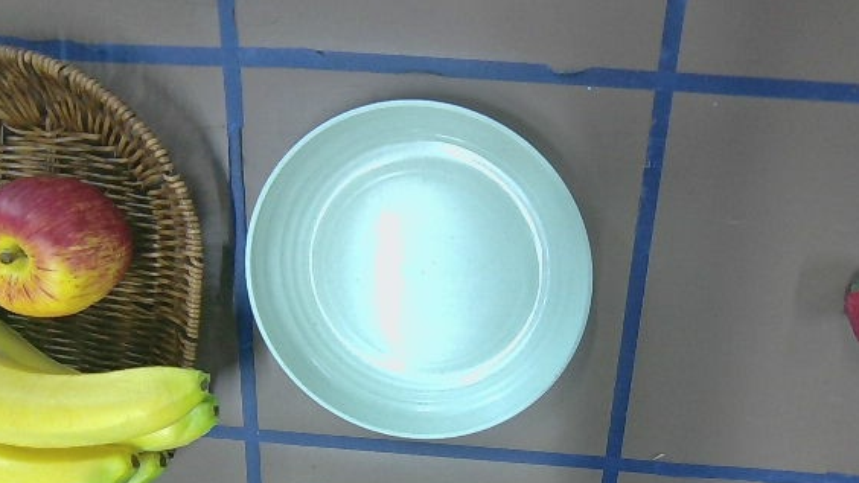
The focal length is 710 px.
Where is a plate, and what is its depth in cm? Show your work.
Position in the image: (419, 267)
Endpoints: (247, 269), (591, 269)
Apparent span = 591 − 247 = 344 px
Actual span ≈ 19.7 cm
Distance = focal length × actual span ÷ apparent span = 710 × 19.7 ÷ 344 = 40.7 cm
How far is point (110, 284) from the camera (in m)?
0.39
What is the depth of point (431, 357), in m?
0.44
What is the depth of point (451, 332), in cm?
43.2
